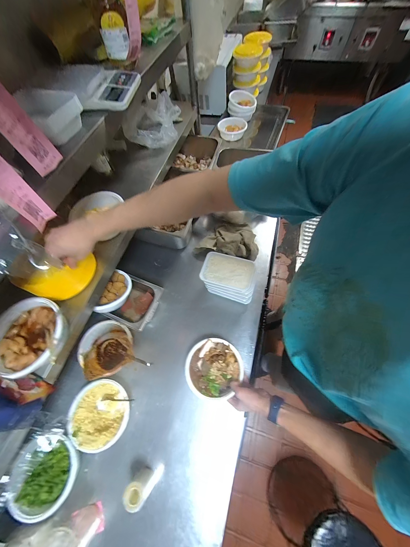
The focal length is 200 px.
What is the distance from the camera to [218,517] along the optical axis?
1.654ft

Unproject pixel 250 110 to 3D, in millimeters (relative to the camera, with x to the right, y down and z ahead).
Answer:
(266, -955, 1155)

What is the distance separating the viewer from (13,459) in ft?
1.300

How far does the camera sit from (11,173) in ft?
1.001

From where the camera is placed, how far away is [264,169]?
27.1 centimetres

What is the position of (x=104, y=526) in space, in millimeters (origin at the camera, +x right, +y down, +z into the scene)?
(-257, 646, 503)

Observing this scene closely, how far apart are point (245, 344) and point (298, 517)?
1.115 meters

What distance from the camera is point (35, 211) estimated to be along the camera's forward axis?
35.2 cm

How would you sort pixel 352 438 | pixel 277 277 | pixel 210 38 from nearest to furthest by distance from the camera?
1. pixel 352 438
2. pixel 210 38
3. pixel 277 277

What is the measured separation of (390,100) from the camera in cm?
17.5

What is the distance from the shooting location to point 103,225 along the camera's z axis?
392 millimetres

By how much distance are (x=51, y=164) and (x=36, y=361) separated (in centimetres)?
39.7

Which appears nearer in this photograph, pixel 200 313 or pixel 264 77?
pixel 200 313

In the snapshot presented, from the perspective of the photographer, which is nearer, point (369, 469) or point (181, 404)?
point (369, 469)

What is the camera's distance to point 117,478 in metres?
0.545

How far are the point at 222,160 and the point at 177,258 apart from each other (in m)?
0.479

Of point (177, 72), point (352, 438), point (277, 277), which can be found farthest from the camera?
point (277, 277)

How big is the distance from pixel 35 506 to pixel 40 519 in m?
0.039

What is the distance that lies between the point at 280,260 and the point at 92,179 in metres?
1.436

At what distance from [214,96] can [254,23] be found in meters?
0.709

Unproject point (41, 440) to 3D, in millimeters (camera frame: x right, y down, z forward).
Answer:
(-346, 354, 417)

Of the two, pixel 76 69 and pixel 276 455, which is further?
pixel 276 455

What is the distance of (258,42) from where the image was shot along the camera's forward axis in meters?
1.071
